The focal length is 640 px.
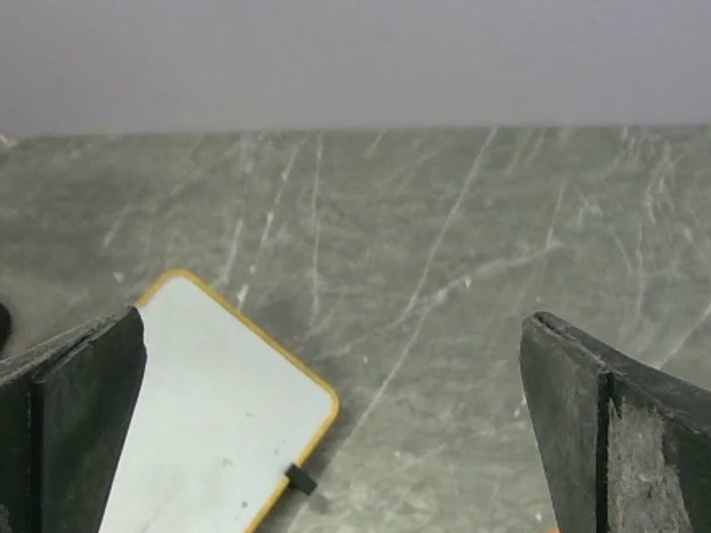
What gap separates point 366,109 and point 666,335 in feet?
1.538

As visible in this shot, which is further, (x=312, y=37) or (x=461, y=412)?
(x=312, y=37)

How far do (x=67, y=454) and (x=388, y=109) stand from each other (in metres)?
0.787

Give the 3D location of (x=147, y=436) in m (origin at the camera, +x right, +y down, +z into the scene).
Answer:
(-0.181, 0.149, 0.559)

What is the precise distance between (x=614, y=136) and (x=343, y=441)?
50.1cm

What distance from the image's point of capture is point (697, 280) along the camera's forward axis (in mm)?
646

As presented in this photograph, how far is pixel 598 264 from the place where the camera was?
681mm

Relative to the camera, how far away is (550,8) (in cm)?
67.9

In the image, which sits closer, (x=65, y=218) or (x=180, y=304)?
(x=180, y=304)

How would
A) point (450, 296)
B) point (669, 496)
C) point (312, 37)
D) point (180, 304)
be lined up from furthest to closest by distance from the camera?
point (312, 37) > point (450, 296) > point (180, 304) > point (669, 496)

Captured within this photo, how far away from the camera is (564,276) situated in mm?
679

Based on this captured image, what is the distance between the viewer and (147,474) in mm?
550

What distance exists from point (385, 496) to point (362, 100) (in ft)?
1.662

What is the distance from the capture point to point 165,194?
0.885 m

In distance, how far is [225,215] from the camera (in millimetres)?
837

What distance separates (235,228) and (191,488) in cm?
35.9

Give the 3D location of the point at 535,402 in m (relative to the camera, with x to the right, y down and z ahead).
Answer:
(0.040, 0.030, 0.140)

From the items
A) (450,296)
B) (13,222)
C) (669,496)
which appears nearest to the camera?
(669,496)

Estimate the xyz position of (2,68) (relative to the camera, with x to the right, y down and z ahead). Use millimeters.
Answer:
(-524, -294, 927)

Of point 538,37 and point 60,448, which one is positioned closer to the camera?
point 60,448

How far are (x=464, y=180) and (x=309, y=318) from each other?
26.3 centimetres

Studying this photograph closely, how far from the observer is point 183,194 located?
0.878 m

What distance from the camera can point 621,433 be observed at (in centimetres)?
9.8
